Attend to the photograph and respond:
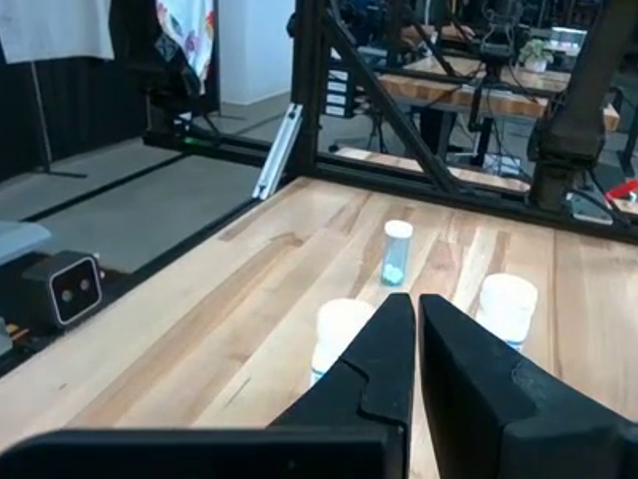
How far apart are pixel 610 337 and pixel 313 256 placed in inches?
12.10

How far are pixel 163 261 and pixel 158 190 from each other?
9.024 ft

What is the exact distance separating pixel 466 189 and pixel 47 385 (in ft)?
1.863

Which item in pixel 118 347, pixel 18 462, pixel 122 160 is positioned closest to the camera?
pixel 18 462

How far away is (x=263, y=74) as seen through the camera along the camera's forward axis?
4473mm

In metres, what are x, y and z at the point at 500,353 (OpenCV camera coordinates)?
(0.027, 0.017, 0.075)

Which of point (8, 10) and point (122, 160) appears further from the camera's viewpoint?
point (122, 160)

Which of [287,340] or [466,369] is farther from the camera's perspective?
[287,340]

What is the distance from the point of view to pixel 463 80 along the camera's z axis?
1789 mm

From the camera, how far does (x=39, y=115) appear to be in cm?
320.8

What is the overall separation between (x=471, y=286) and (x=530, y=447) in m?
0.498

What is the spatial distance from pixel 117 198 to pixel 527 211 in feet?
8.955

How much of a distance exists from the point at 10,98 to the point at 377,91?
2.945 meters

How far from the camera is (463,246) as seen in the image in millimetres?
616

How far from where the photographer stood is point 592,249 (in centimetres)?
62.5

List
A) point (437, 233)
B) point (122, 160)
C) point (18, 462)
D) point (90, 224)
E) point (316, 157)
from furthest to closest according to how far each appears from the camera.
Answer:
point (122, 160)
point (90, 224)
point (316, 157)
point (437, 233)
point (18, 462)

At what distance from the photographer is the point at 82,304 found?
438 millimetres

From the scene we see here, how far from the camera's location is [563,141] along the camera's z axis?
61.8 centimetres

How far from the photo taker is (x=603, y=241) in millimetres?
648

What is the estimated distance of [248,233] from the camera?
617 mm

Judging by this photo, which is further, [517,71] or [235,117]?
[235,117]

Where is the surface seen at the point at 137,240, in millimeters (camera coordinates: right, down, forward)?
(-848, 2, 2573)

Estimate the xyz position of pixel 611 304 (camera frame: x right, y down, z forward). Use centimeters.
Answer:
(30.4, 6.7, 51.0)
